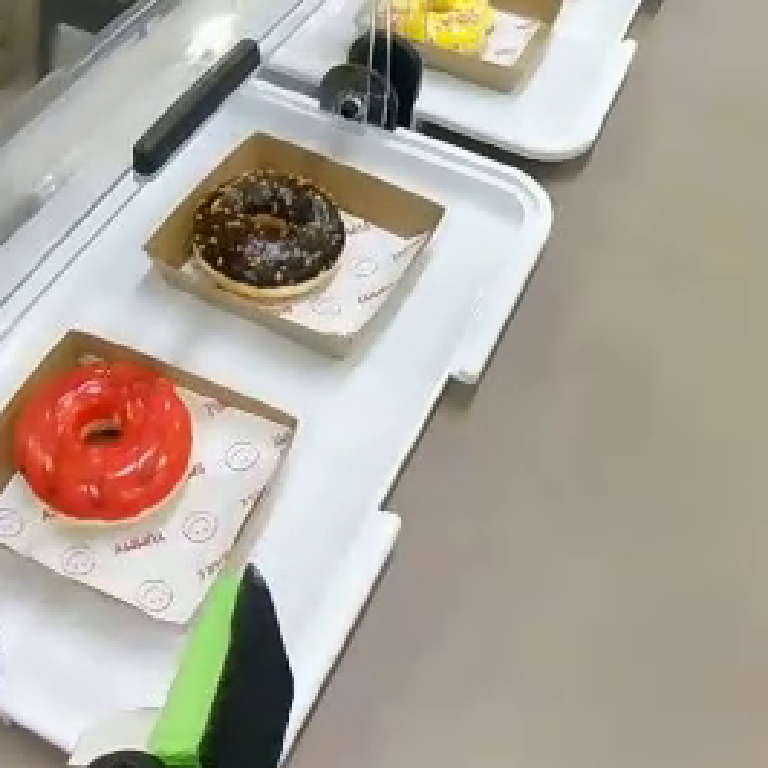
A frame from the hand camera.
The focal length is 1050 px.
Prompt: Pushing the red-glazed donut at (102, 431) away from the chocolate donut at (269, 235): right or left, camera view?
Response: Left

Prompt: Suppose two copies of the white tray at (82, 656) slid sideways at the same speed in opposite directions. Which way, left or right, is the one that exits the photo first going?
Response: Left

Prompt: Suppose someone mistakenly exchanged the positions of the red-glazed donut at (102, 431) and the chocolate donut at (269, 235). Would the chocolate donut at (269, 235) end up on the left or right of the red-glazed donut at (102, 431) from this camera's view?
Response: Left

Prompt: To move the white tray at (82, 656) away from the middle of the image, do I slide it right or left?
Response: Left

